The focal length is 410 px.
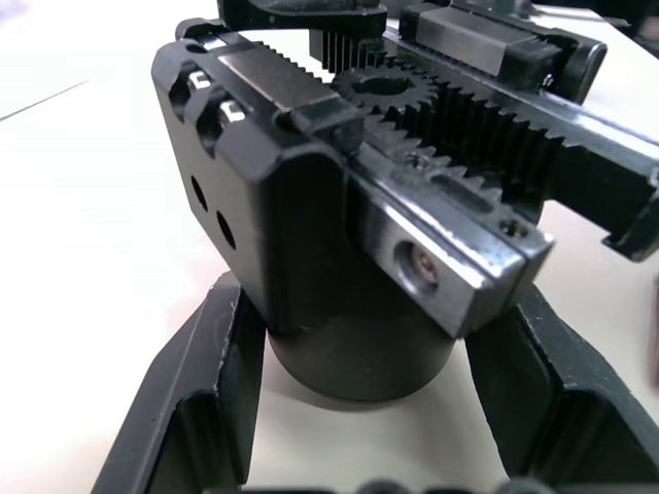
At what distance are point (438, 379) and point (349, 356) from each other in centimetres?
3.4

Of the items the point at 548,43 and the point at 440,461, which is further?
the point at 440,461

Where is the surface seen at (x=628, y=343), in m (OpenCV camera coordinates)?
(0.086, 0.029, 0.116)

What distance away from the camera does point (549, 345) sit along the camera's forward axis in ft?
0.204

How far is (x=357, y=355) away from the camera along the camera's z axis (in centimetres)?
8.0

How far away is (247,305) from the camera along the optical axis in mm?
73

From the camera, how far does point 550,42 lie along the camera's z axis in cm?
6.5

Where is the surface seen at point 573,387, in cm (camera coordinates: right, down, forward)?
(3.5, 2.0, 5.7)

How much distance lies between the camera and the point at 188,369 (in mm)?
60

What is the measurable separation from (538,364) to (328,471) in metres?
0.051

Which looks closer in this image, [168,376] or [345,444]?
[168,376]

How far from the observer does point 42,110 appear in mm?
222

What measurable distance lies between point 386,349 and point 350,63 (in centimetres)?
5.5

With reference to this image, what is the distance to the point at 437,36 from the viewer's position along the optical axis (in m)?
0.070

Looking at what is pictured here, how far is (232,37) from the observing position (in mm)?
68

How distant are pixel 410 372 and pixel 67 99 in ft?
0.829

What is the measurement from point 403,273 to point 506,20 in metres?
0.051

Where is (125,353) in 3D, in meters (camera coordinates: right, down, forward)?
(-0.054, 0.029, 0.106)

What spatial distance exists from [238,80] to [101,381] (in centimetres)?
8.3

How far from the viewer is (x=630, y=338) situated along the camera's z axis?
117 mm
